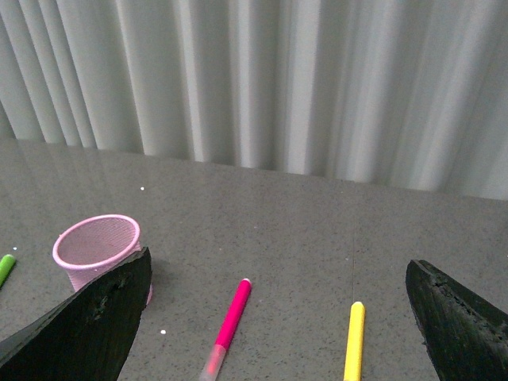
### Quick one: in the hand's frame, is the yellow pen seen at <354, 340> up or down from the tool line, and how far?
23.1 cm down

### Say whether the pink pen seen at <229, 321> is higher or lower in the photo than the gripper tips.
lower

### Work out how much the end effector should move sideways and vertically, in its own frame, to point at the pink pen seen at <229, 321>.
3.6 cm to the left, then 23.1 cm down

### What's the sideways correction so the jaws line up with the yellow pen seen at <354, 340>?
9.8 cm to the right

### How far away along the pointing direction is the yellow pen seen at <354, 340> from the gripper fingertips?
13.5 cm

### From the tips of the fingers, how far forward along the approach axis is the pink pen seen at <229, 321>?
15.9 cm

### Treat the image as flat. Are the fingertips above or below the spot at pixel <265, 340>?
above

